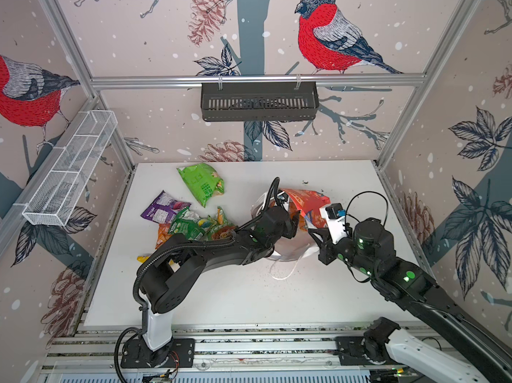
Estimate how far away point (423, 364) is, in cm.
55.5
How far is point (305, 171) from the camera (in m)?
1.198
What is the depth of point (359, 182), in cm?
117.7
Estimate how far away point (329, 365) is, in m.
0.722
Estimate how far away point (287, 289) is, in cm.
86.5
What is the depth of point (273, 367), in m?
0.726
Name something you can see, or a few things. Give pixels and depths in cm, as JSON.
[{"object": "bright green chips bag", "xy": [205, 182], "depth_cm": 106.4}]
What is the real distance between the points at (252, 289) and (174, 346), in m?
0.279
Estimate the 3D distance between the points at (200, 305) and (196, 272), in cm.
43.0
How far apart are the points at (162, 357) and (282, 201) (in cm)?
50.5
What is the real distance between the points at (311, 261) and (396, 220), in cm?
54.4
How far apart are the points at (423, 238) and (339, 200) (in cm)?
32.6
